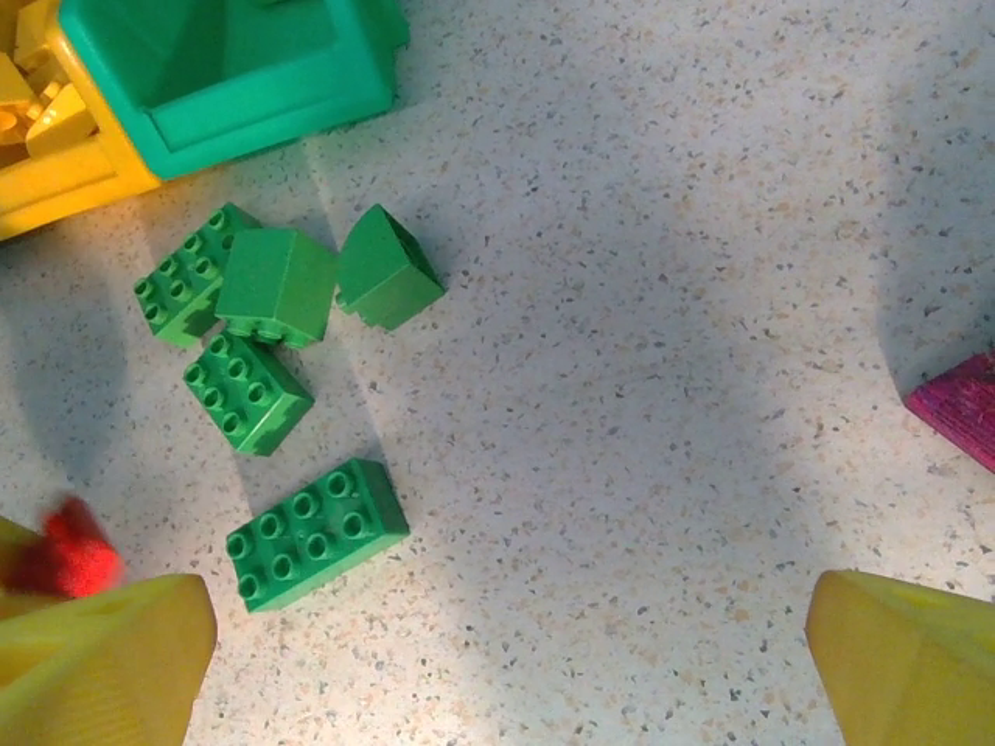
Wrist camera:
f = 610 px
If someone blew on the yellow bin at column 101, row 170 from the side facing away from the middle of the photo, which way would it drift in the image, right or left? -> right
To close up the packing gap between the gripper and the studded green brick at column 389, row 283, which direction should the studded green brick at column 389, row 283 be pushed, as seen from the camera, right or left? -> right
